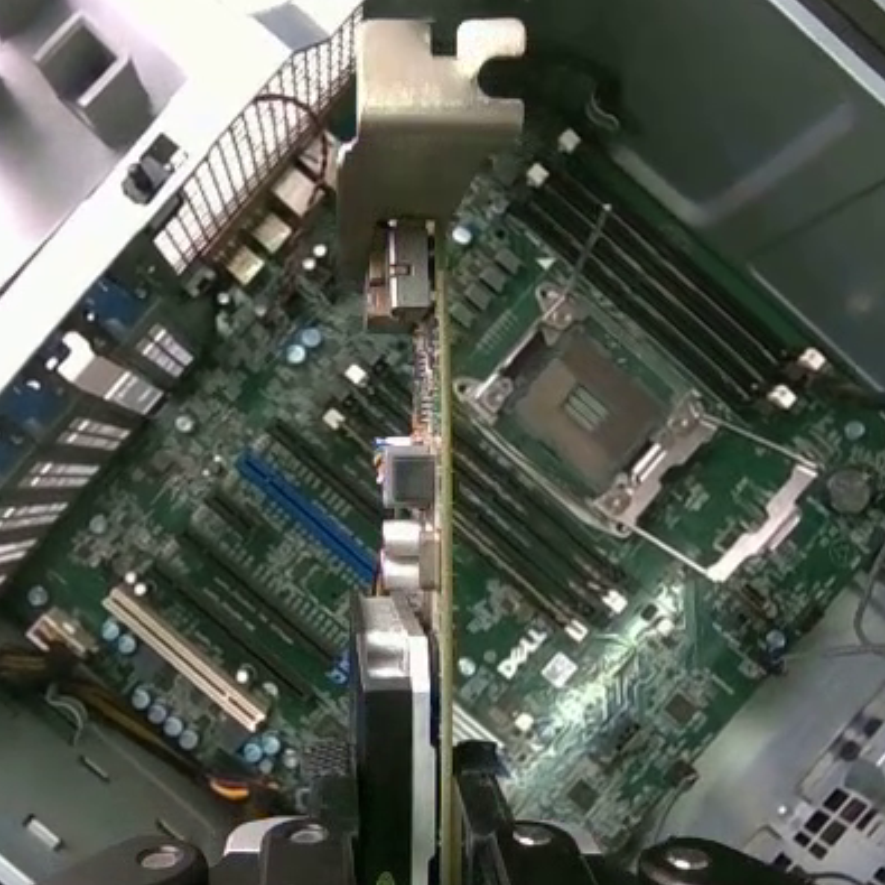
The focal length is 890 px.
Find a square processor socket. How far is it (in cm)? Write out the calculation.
Pixel: (581, 406)
Edges: (540, 370), (635, 452)
Apparent size = sqrt((635 - 540)**2 + (452 - 370)**2) = 125 px
Real size ~ 5.6 cm
Depth = focal length * real size / apparent size = 890 * 5.6 / 125 = 39.9 cm
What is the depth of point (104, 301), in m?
0.27
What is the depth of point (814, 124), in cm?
28.6
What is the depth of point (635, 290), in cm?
39.1
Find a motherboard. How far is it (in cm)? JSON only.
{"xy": [671, 502], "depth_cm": 39.4}
